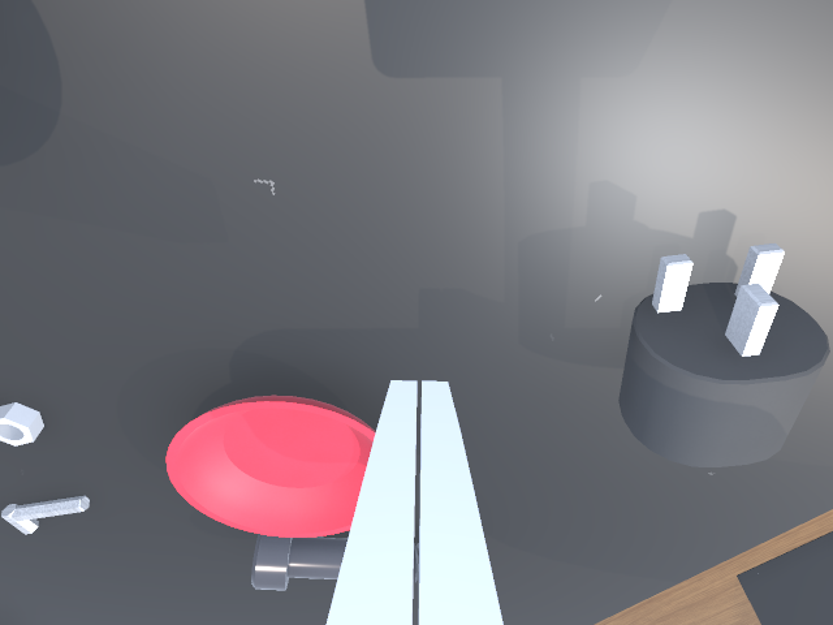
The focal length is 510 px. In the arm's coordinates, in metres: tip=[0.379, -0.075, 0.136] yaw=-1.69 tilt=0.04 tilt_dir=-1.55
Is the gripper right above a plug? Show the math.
Plug: pixel (719, 366)
Where the gripper would land: (414, 283)
Error right in the picture ≈ 0.071 m
Error up in the picture ≈ -0.002 m
Picture right, in the arm's axes = (cos(yaw), sin(yaw)) = (cos(-1.69), sin(-1.69)) = (-0.119, -0.993)
Picture up, in the arm's axes = (-sin(yaw), cos(yaw)) = (0.993, -0.119)
Move = error right * picture right + error up * picture up = 0.071 * (-0.119, -0.993) + (-0.002) * (0.993, -0.119) = (-0.010, -0.070) m
New position = tip + move = (0.379, -0.075) + (-0.010, -0.070) = (0.369, -0.145) m
Distance to move = sqrt((-0.010)^2 + (-0.070)^2) = 0.071 m
Lined up (within 0.02 m)? 0.071 >= 0.02, so no
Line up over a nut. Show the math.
Nut: pixel (21, 419)
Where the gripper would land: (414, 283)
Error right in the picture ≈ -0.127 m
Error up in the picture ≈ -0.048 m
Picture right, in the arm's axes = (cos(yaw), sin(yaw)) = (cos(-1.69), sin(-1.69)) = (-0.119, -0.993)
Picture up, in the arm's axes = (-sin(yaw), cos(yaw)) = (0.993, -0.119)
Move = error right * picture right + error up * picture up = -0.127 * (-0.119, -0.993) + (-0.048) * (0.993, -0.119) = (-0.033, 0.132) m
New position = tip + move = (0.379, -0.075) + (-0.033, 0.132) = (0.346, 0.057) m
Distance to move = sqrt((-0.033)^2 + 0.132^2) = 0.136 m
Lined up before the move (within 0.02 m)? 0.136 >= 0.02, so no
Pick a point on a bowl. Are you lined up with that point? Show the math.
Bowl: pixel (273, 465)
Where the gripper would land: (414, 283)
Error right in the picture ≈ -0.050 m
Error up in the picture ≈ -0.078 m
Picture right, in the arm's axes = (cos(yaw), sin(yaw)) = (cos(-1.69), sin(-1.69)) = (-0.119, -0.993)
Picture up, in the arm's axes = (-sin(yaw), cos(yaw)) = (0.993, -0.119)
Move = error right * picture right + error up * picture up = -0.050 * (-0.119, -0.993) + (-0.078) * (0.993, -0.119) = (-0.072, 0.059) m
New position = tip + move = (0.379, -0.075) + (-0.072, 0.059) = (0.307, -0.016) m
Distance to move = sqrt((-0.072)^2 + 0.059^2) = 0.093 m
Lined up (within 0.02 m)? 0.093 >= 0.02, so no
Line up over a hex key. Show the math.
Hex key: pixel (40, 509)
Where the gripper would land: (414, 283)
Error right in the picture ≈ -0.145 m
Error up in the picture ≈ -0.103 m
Picture right, in the arm's axes = (cos(yaw), sin(yaw)) = (cos(-1.69), sin(-1.69)) = (-0.119, -0.993)
Picture up, in the arm's axes = (-sin(yaw), cos(yaw)) = (0.993, -0.119)
Move = error right * picture right + error up * picture up = -0.145 * (-0.119, -0.993) + (-0.103) * (0.993, -0.119) = (-0.085, 0.156) m
New position = tip + move = (0.379, -0.075) + (-0.085, 0.156) = (0.294, 0.081) m
Distance to move = sqrt((-0.085)^2 + 0.156^2) = 0.178 m
Lined up before the move (within 0.02 m)? 0.178 >= 0.02, so no
